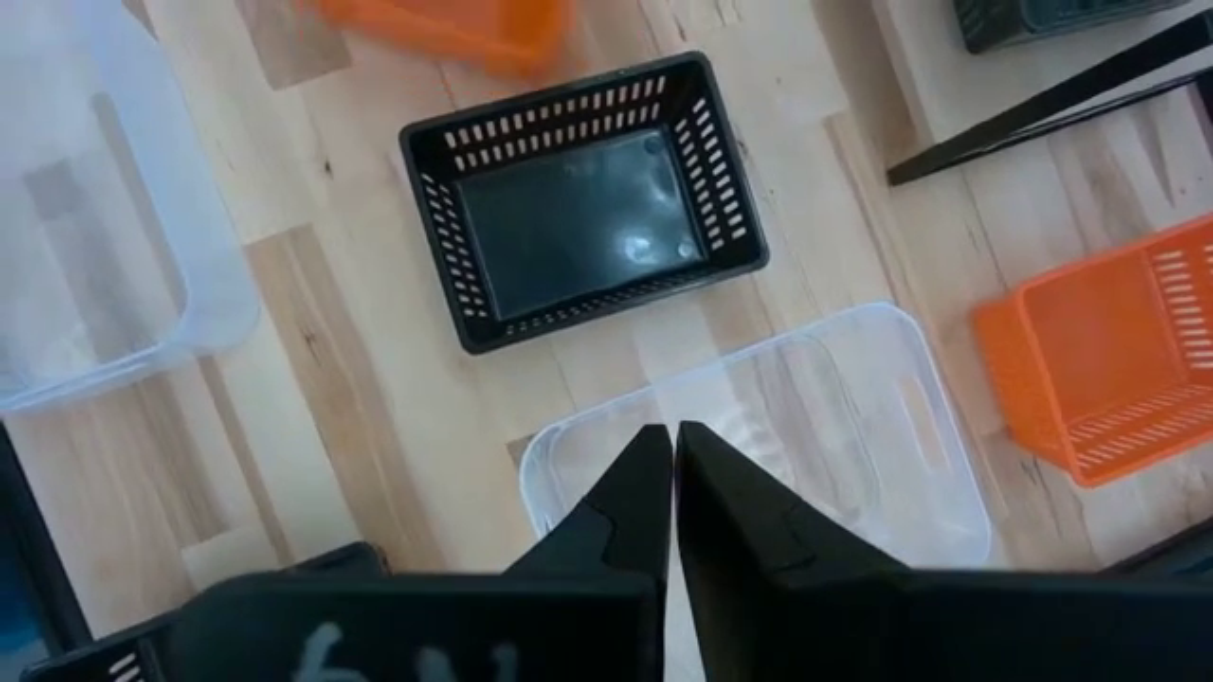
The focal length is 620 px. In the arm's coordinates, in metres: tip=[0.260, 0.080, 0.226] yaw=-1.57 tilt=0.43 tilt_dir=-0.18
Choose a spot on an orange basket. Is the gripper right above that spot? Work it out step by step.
Orange basket: at (1092, 338)
Going straight down, the gripper lands at: (598, 401)
Gap right in the image ≈ 0.307 m
Gap up in the image ≈ 0.038 m
Image right, in the arm's axes = (cos(yaw), sin(yaw)) = (cos(-1.57), sin(-1.57)) = (0.001, -1.000)
Image up, in the arm's axes = (-sin(yaw), cos(yaw)) = (1.000, 0.001)
Move = gap right × image right + gap up × image up = 0.307 × (0.001, -1.000) + 0.038 × (1.000, 0.001) = (0.038, -0.307) m
Target = tip + move = (0.260, 0.080) + (0.038, -0.307) = (0.298, -0.227) m
Distance to move = √(0.038² + (-0.307)²) = 0.309 m
Lined up (within 0.02 m)? 0.309 ≥ 0.02, so no
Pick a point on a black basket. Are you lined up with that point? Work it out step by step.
Black basket: at (579, 179)
Going straight down, the gripper lands at: (598, 401)
Gap right in the image ≈ -0.012 m
Gap up in the image ≈ 0.126 m
Image right, in the arm's axes = (cos(yaw), sin(yaw)) = (cos(-1.57), sin(-1.57)) = (0.001, -1.000)
Image up, in the arm's axes = (-sin(yaw), cos(yaw)) = (1.000, 0.001)
Move = gap right × image right + gap up × image up = -0.012 × (0.001, -1.000) + 0.126 × (1.000, 0.001) = (0.126, 0.012) m
Target = tip + move = (0.260, 0.080) + (0.126, 0.012) = (0.386, 0.092) m
Distance to move = √(0.126² + 0.012²) = 0.127 m
Lined up (within 0.02 m)? 0.127 ≥ 0.02, so no
